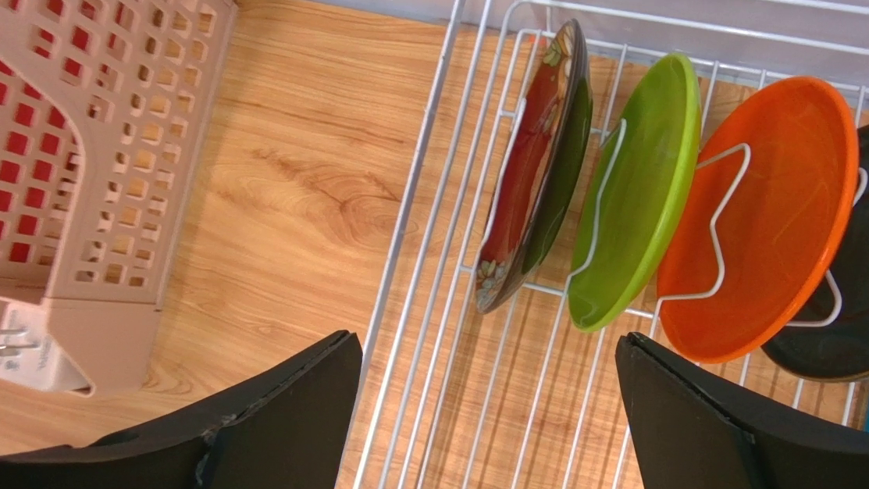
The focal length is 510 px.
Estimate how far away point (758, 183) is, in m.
0.259
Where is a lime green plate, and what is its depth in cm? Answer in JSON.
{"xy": [642, 200], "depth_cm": 22.3}
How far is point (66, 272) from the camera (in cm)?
31.4
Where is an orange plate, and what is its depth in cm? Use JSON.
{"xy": [785, 217], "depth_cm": 23.5}
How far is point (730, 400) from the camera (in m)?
0.088
